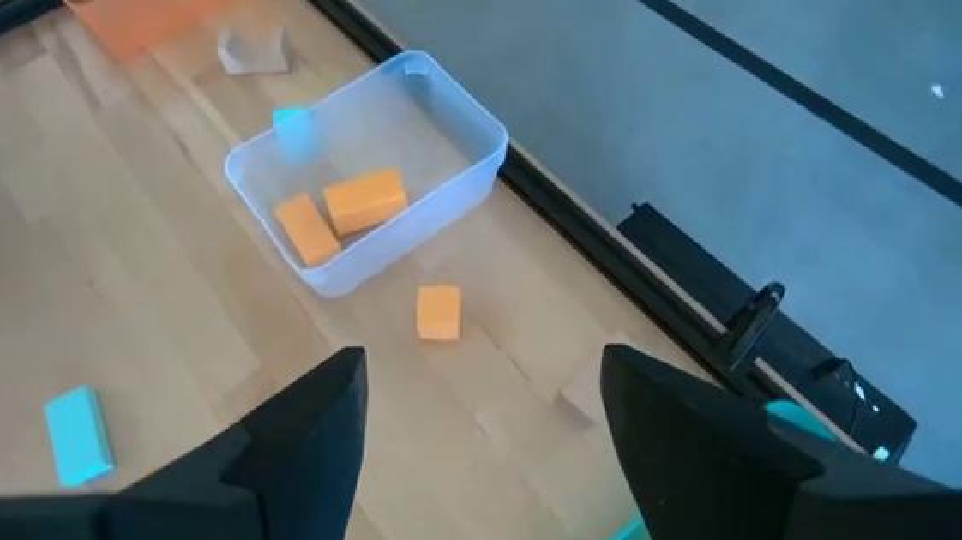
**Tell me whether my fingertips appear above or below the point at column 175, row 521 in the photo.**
Above.

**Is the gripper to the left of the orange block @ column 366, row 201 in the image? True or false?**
False.

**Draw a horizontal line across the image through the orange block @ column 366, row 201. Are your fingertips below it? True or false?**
True.

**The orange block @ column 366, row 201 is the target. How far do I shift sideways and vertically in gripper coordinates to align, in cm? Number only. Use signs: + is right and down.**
-6.8, 4.0

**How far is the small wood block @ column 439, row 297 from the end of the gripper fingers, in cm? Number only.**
29.1

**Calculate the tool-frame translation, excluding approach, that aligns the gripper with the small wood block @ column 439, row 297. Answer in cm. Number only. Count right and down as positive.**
-1.0, 9.6

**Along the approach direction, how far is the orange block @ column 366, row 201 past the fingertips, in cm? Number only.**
33.9

